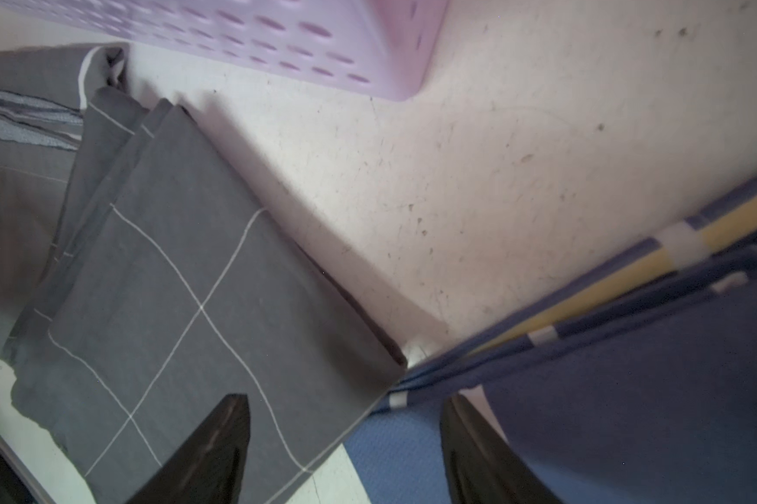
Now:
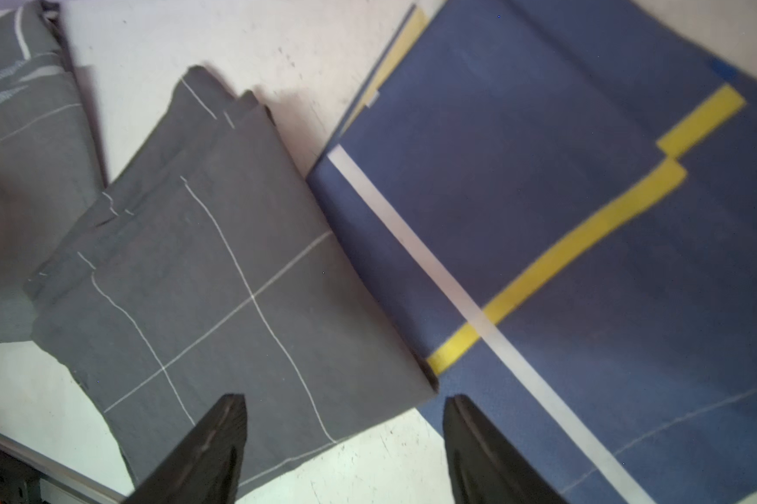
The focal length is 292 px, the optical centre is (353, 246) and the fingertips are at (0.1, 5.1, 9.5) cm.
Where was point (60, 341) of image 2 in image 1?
[35, 404]
